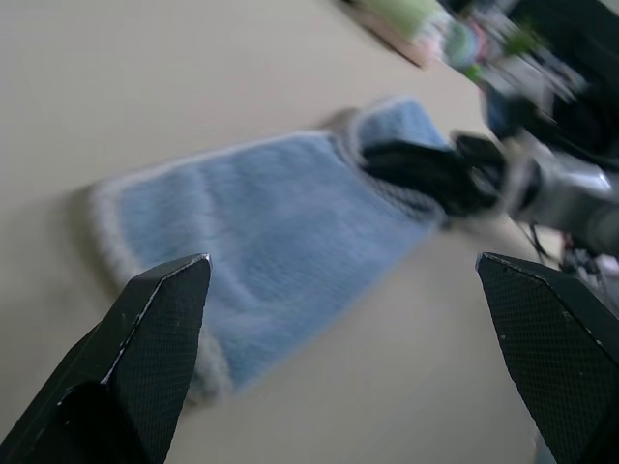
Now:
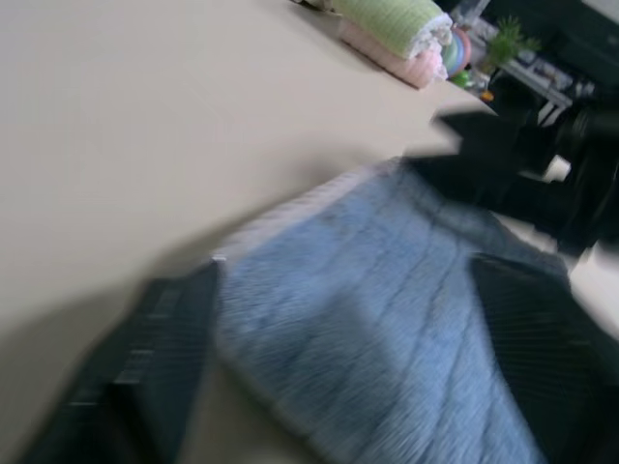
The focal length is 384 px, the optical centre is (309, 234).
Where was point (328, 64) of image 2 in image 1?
[353, 42]
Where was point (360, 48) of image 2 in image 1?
[378, 33]
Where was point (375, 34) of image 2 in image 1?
[389, 23]
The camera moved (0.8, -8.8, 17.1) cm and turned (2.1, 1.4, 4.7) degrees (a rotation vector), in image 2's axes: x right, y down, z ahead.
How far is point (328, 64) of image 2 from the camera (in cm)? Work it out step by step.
In image 1: (353, 42)
Lens distortion: small
Corrected for the turn = (353, 42) rotated by (-2.1, -1.4, -4.7) degrees = (328, 57)
Shift in y = 57 - 64 = -7 px, too small to triangulate
Estimated depth ≈ 37.6 cm
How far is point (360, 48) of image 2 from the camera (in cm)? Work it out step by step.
In image 1: (378, 33)
Lens distortion: small
Corrected for the turn = (378, 33) rotated by (-2.1, -1.4, -4.7) degrees = (351, 47)
Shift in x = 351 - 360 = -9 px, too small to triangulate
Estimated depth ≈ 46.2 cm
